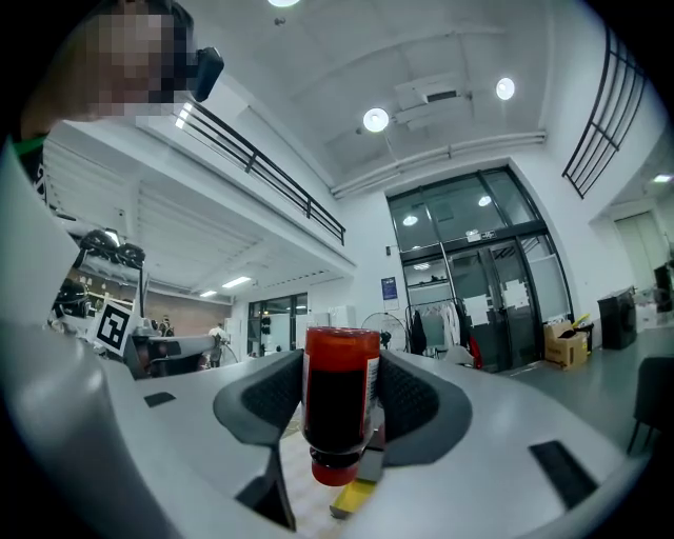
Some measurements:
Find the distance between point (236, 218) and point (351, 208). (Unit: m) Digits only.
Answer:
3.56
Work out how far point (484, 226) is from the camera's viewpoint. (Unit: m) Digits only.
Answer:
2.94
When you look at this picture and think about how far things are from the camera, which would you say is nearer, point (236, 218) or point (264, 157)?
Answer:
point (236, 218)
What's the 3D distance point (269, 199) to point (283, 270)? (Unit: m) Digits only.
Answer:
2.37
i need the depth for point (351, 208)
(Unit: m) Digits only.
Answer:
4.52
please estimate depth for point (283, 270)
(Unit: m) Digits only.
Answer:
3.92
